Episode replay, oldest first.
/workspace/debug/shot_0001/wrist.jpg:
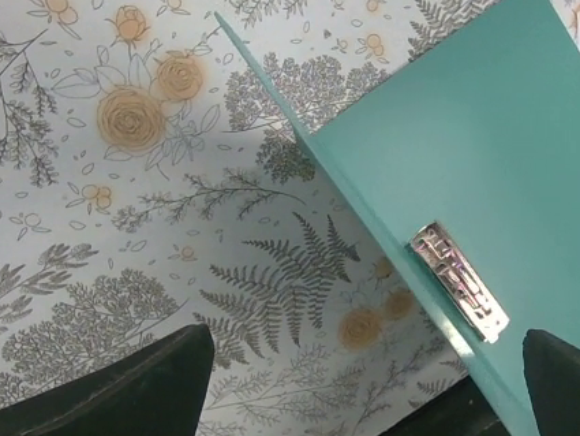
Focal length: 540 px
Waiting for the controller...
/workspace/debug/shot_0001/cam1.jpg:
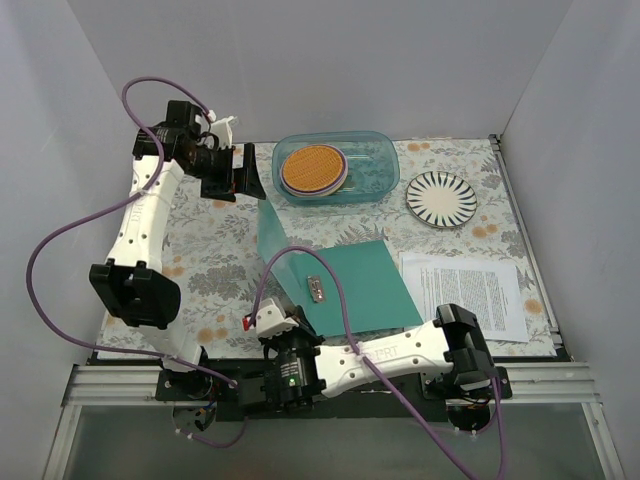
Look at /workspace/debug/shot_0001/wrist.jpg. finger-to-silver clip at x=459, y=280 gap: 256 mm
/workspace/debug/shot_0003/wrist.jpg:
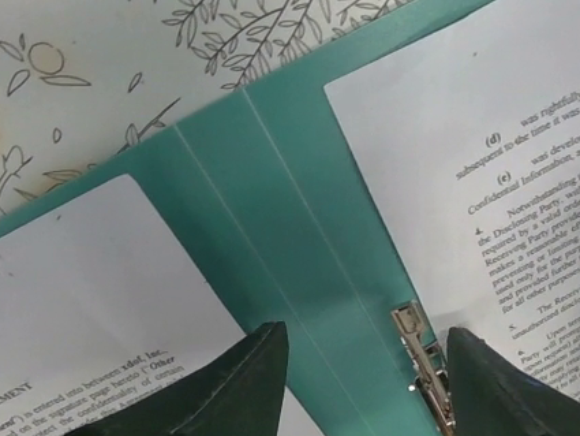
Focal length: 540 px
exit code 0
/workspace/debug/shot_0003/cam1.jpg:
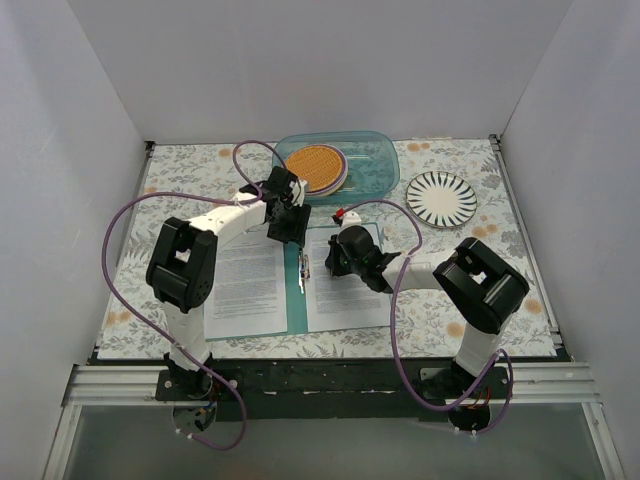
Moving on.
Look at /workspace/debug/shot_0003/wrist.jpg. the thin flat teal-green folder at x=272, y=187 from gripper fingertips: 51 mm
